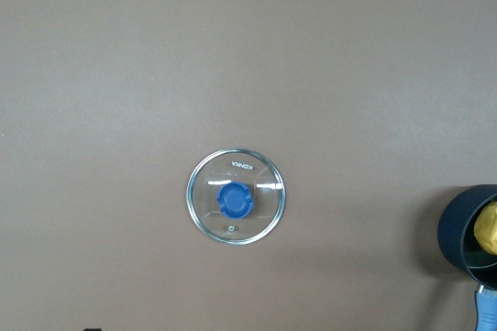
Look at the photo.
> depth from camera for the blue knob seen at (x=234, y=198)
About 577 millimetres from the camera.
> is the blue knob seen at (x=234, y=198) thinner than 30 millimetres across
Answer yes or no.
No.
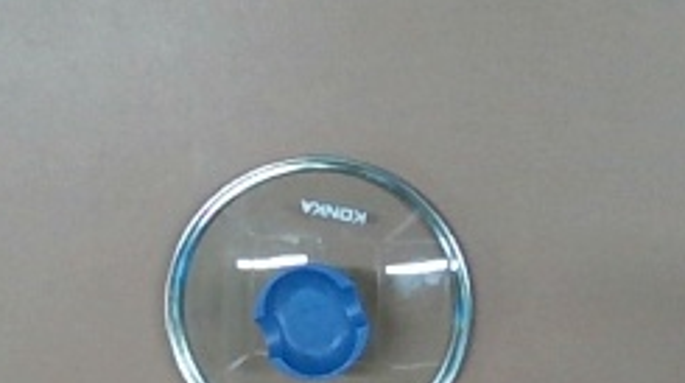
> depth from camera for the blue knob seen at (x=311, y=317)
About 566 millimetres from the camera.
